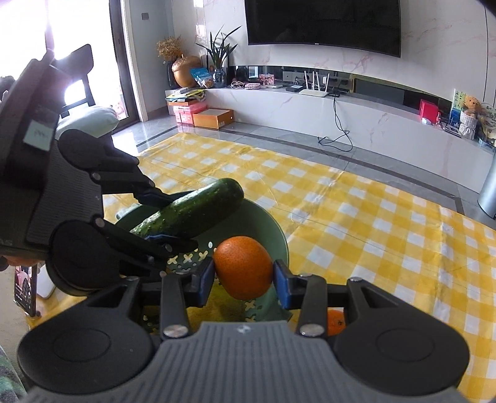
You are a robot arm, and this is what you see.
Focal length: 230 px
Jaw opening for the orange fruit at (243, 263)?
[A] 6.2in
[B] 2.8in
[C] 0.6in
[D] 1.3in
D

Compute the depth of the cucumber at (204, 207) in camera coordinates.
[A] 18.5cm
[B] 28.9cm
A

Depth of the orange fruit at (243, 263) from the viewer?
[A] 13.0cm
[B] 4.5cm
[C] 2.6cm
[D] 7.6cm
A

